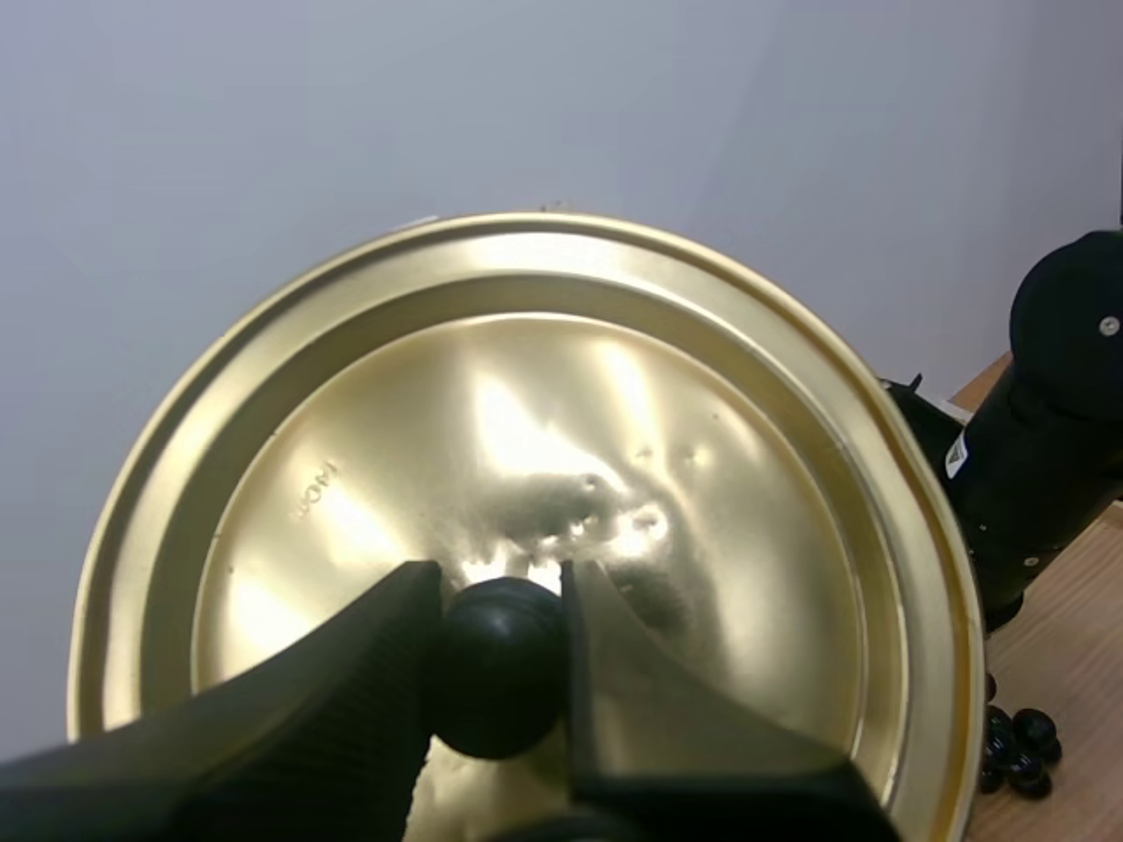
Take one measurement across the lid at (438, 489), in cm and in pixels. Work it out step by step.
True size ~ 16.6 cm
Edges: (134, 452), (963, 553)
Apparent size = sqrt((963 - 134)**2 + (553 - 452)**2) = 835 px
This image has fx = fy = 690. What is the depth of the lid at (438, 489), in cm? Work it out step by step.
Depth = focal length * true size / apparent size = 690 * 16.6 / 835 = 13.7 cm
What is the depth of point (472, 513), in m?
0.14
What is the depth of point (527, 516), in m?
0.14
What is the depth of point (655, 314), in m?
0.14
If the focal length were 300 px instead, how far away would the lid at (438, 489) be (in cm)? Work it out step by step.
Depth = focal length * true size / apparent size = 300 * 16.6 / 835 = 6.0 cm
